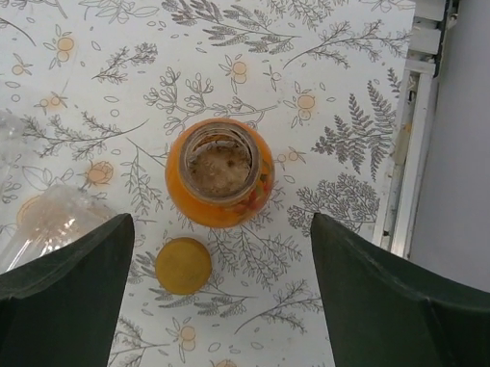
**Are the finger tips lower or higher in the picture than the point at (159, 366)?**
higher

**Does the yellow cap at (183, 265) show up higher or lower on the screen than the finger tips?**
lower

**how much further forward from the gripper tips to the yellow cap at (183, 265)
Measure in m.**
0.041

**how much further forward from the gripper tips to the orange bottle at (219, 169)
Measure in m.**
0.036

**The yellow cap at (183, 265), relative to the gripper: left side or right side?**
left

